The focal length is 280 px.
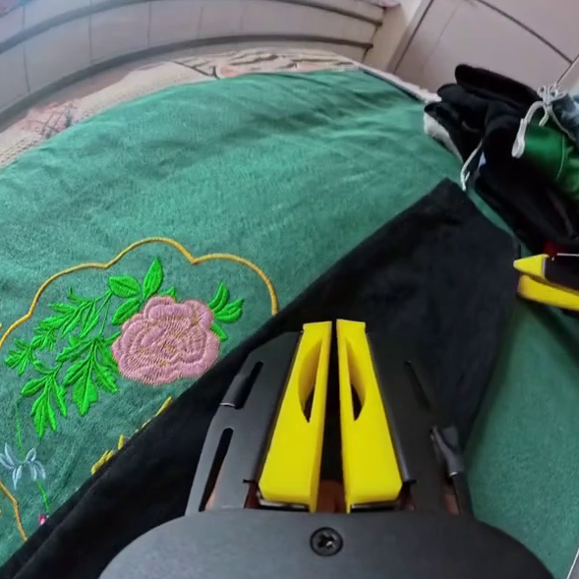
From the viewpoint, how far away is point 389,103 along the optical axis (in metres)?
0.575

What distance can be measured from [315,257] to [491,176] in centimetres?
38.5

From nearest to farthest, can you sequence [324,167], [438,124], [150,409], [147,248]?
[150,409], [147,248], [324,167], [438,124]

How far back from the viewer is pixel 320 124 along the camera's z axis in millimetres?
418

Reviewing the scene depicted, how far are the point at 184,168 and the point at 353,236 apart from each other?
206mm

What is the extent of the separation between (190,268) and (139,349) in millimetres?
78

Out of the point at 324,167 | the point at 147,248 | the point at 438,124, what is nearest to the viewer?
the point at 147,248

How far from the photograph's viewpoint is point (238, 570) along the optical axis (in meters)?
0.036

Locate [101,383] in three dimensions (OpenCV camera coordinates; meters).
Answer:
(-0.138, 0.062, 0.170)

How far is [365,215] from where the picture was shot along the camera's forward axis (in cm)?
30.7

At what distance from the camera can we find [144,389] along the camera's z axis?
0.569 feet

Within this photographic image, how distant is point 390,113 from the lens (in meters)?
0.530

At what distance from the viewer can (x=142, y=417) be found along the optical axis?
16.4 cm

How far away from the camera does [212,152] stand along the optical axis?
320 millimetres

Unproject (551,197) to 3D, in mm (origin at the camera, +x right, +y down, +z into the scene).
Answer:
(400, -166, 298)

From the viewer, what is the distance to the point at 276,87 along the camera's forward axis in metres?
0.459

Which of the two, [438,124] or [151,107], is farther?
[438,124]

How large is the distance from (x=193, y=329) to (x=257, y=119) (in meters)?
0.336

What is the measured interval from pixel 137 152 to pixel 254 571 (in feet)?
1.263

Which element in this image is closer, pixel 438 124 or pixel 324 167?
pixel 324 167

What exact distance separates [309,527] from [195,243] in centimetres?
23.7

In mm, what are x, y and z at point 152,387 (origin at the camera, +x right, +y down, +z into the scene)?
(-98, 65, 176)

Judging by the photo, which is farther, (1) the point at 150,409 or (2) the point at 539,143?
(2) the point at 539,143
